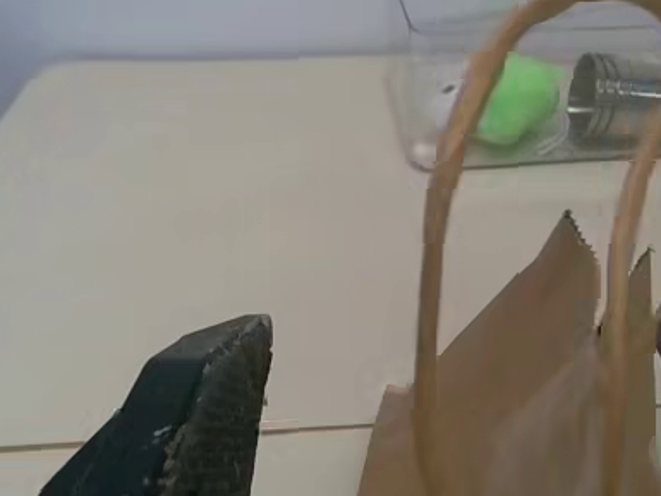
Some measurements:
depth to the surface at column 19, row 476 - 28.6 centimeters
depth offset the surface at column 385, row 91 relative to the surface at column 189, row 388 - 46.4 centimeters
more distant of the surface at column 241, row 426 / the surface at column 411, row 31 - the surface at column 411, row 31
the surface at column 224, row 414 depth - 8.1 centimeters
depth at the surface at column 210, row 375 - 8.0 centimeters
